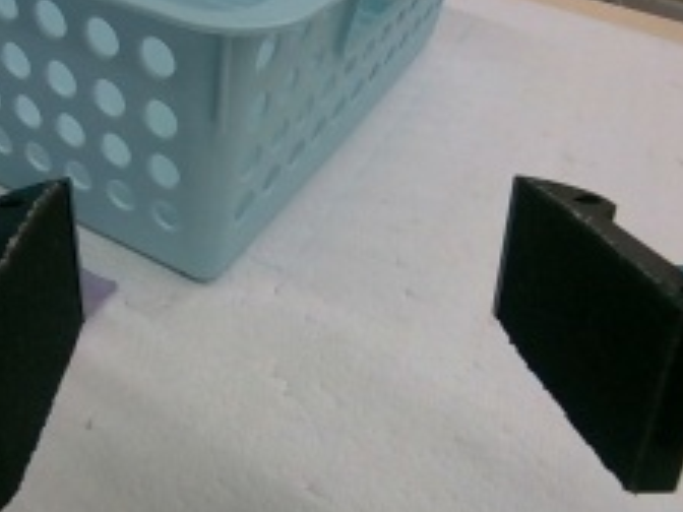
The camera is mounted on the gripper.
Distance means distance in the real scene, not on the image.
est. distance the point at column 657, row 303 to the point at column 92, row 126 - 13 cm
the point at column 92, row 126 distance from lens - 16 cm
the point at column 269, row 473 depth value - 15 cm
the point at column 410, row 144 depth estimate - 25 cm
more remote of the point at column 263, row 208 and the point at column 187, row 394 - the point at column 263, row 208
the point at column 657, row 303 distance to camera - 8 cm
